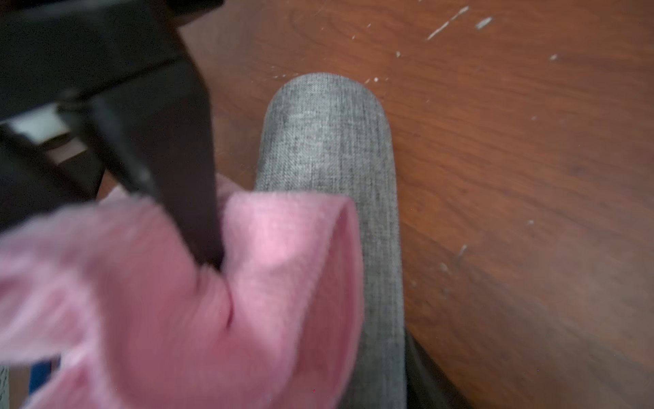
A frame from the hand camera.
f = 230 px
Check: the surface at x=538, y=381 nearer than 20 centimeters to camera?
yes

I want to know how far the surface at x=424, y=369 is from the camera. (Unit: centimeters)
Roughly 7.2 centimeters.

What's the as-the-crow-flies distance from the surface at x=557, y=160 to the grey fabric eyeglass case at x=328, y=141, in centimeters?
Straight line: 8.4 centimeters.

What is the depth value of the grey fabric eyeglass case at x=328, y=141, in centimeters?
I'd estimate 9.0 centimeters.

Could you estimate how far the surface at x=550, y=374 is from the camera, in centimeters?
7.5 centimeters.

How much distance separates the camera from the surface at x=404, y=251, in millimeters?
Around 105 millimeters.

